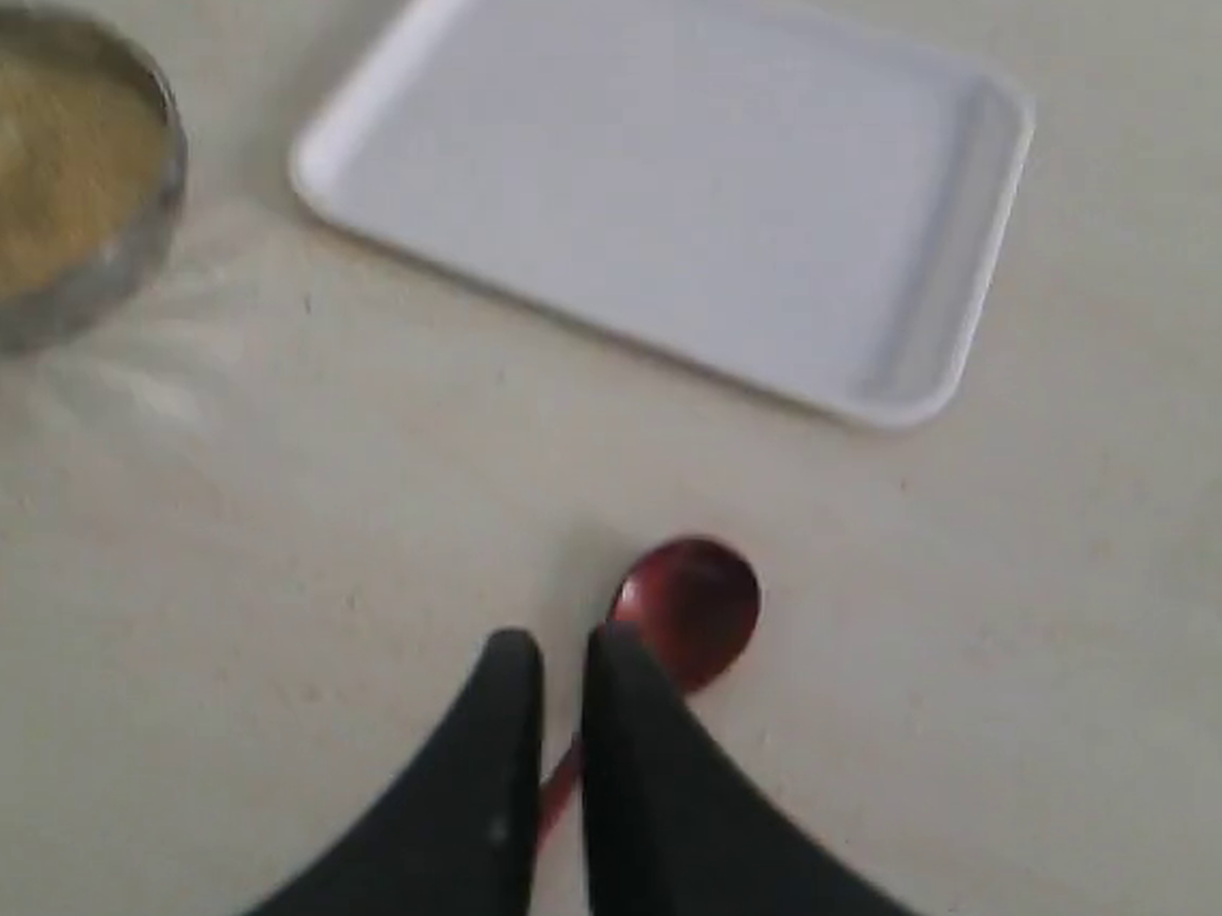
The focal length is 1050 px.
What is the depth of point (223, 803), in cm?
8.0
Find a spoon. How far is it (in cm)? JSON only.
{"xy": [692, 593], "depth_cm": 32.8}
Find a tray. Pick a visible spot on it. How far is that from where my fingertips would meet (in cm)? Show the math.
Where the fingertips would meet: at (562, 702), depth ≈ 12.0 cm
Tray: at (730, 178), depth ≈ 43.1 cm
Forward = object depth − fingertip depth = 43.1 − 12.0 = 31.1 cm
Right of the fingertips ≈ 6.7 cm
Down from the fingertips ≈ -13.2 cm
Straight-line distance = √(forward² + right² + down²) = √(31.1² + 6.7² + (-13.2)²) = 34.4 cm
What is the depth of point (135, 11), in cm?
45.8
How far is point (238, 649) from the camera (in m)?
0.32
